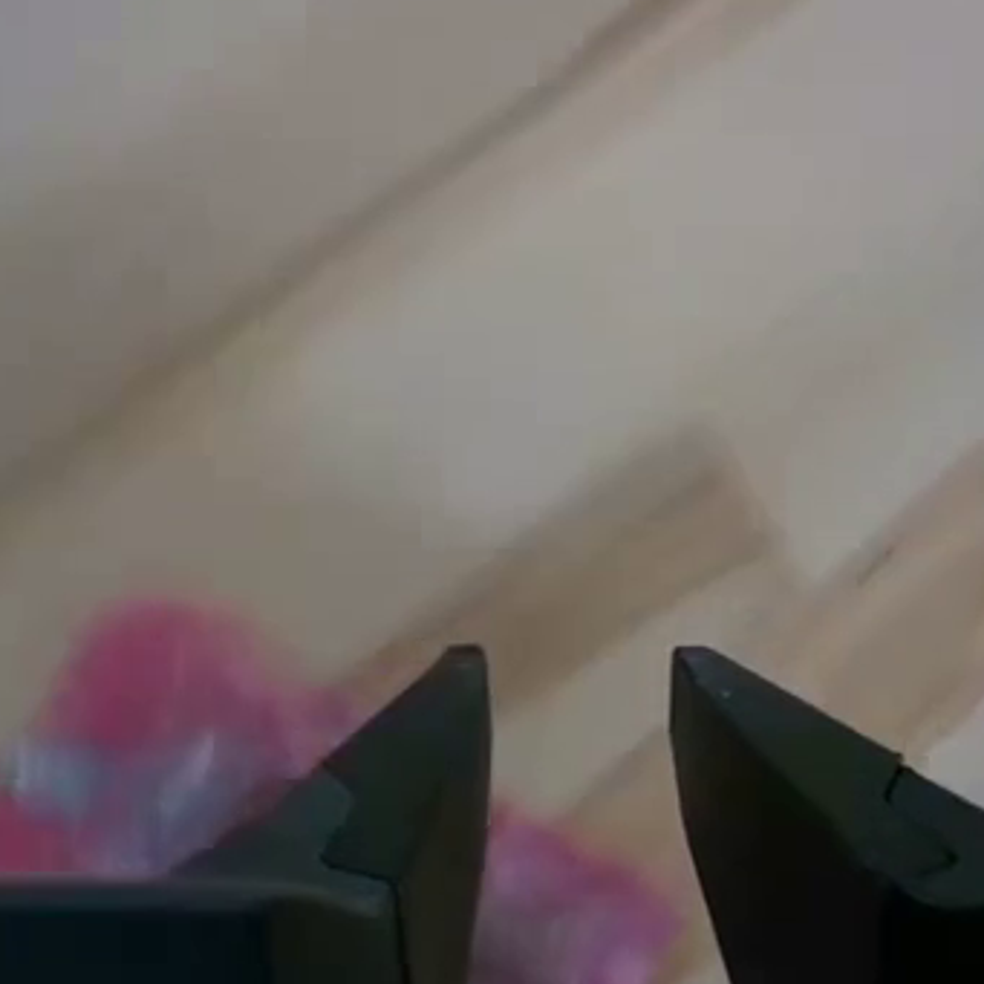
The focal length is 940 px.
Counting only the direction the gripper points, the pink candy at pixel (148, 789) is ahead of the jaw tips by 2.6 cm.
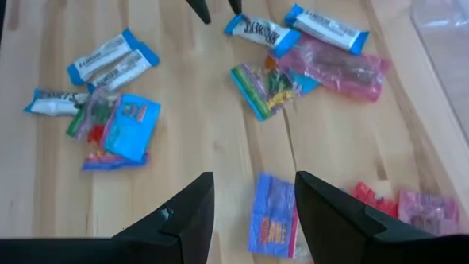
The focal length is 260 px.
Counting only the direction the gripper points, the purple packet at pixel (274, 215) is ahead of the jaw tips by 11.2 cm.
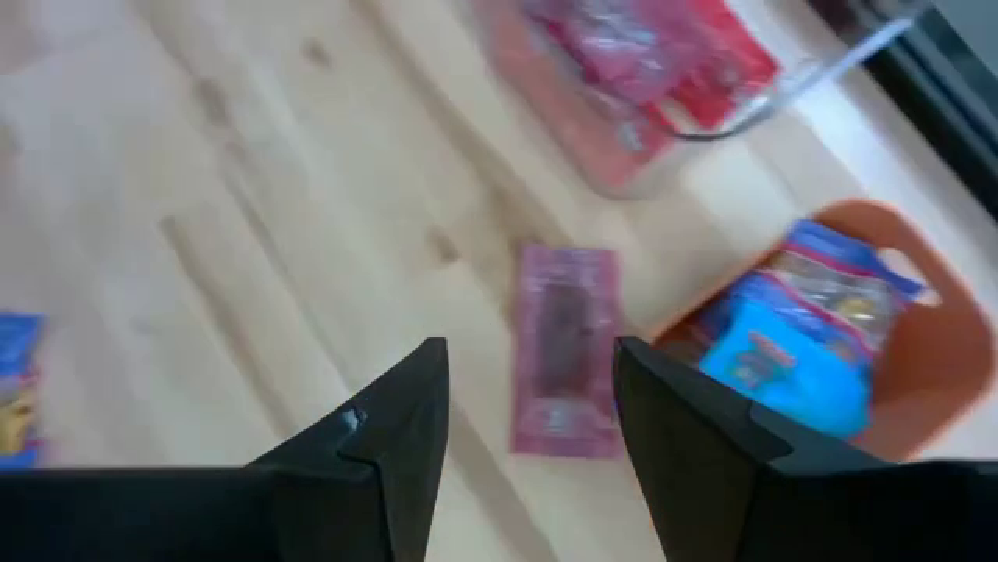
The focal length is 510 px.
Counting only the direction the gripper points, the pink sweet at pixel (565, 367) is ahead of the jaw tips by 14.1 cm.
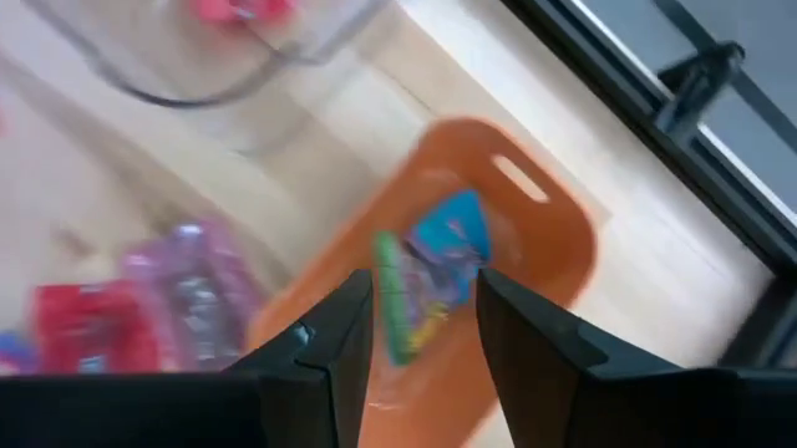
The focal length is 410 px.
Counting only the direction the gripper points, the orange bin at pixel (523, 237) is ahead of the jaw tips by 11.9 cm.
